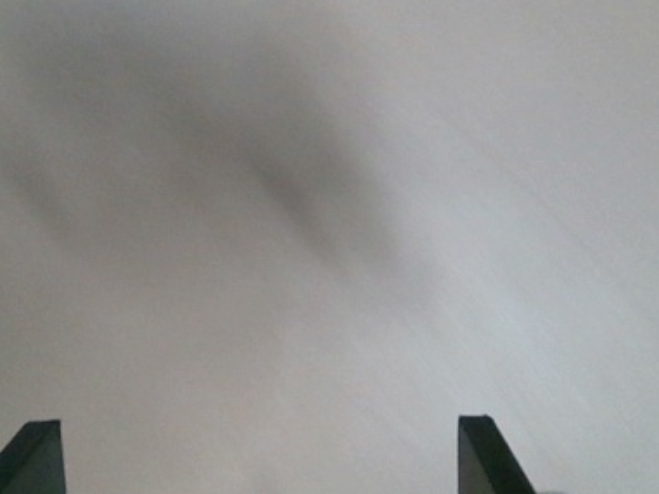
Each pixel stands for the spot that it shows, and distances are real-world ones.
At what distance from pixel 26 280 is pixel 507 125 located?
0.649ft

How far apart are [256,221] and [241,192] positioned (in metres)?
0.01

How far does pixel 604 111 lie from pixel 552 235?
51 mm

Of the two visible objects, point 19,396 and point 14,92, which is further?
point 19,396

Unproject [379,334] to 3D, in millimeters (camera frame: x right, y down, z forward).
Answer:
(19, 34, 267)

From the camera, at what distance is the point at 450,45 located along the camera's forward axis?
0.25m

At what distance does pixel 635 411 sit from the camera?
273mm

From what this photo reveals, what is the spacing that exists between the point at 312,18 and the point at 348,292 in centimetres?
10.7

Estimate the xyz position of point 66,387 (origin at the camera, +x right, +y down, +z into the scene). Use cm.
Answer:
(-10.6, 5.6, 27.1)

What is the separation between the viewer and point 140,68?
0.25 meters

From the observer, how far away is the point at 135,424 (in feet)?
0.90

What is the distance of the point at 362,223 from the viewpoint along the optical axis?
0.26 metres

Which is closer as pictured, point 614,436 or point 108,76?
point 108,76

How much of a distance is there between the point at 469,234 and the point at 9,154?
0.598ft

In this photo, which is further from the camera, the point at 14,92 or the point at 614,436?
the point at 614,436

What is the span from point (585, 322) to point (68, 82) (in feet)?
0.73

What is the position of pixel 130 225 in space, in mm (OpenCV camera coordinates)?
(-78, -9, 260)

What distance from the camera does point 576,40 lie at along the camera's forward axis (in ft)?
0.82

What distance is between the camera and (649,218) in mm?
260

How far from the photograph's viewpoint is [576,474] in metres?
0.28

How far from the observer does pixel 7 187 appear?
0.26 m
